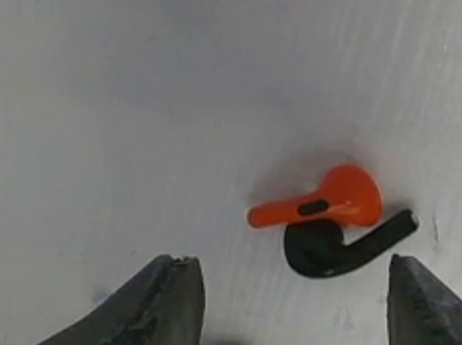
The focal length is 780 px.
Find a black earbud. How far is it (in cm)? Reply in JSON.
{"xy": [316, 249], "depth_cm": 18.8}
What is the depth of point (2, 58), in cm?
18.7
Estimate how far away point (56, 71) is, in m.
0.187
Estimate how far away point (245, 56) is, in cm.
18.2
